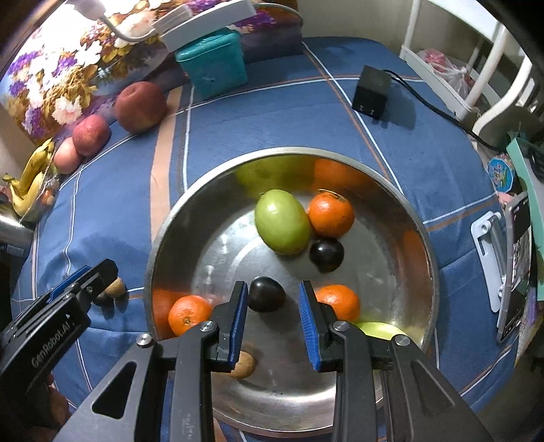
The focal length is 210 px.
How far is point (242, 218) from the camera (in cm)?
18.6
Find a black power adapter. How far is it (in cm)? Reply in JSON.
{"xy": [370, 91], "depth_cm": 16.7}
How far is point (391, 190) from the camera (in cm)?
14.3
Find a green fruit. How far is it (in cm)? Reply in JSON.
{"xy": [282, 226], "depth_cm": 14.4}
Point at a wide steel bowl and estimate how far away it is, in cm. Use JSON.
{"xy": [430, 259], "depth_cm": 12.6}
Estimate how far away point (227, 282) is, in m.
0.175
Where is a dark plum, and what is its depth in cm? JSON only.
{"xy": [266, 298], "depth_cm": 14.5}
